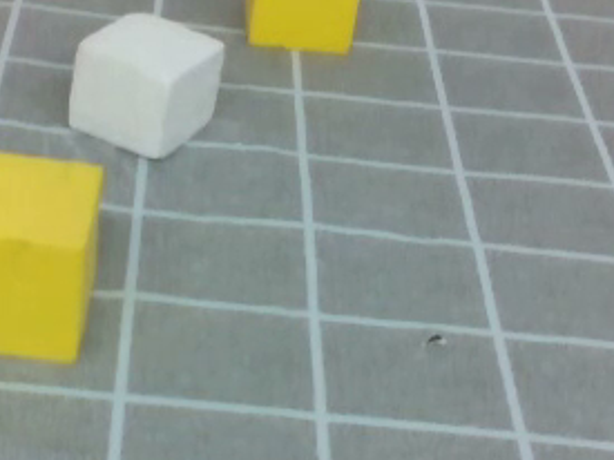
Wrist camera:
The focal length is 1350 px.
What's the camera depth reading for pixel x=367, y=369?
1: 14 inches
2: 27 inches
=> 1
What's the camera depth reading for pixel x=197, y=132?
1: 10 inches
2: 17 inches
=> 2
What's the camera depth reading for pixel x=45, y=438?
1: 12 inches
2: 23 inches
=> 1
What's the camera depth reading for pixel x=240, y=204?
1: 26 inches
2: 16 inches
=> 2
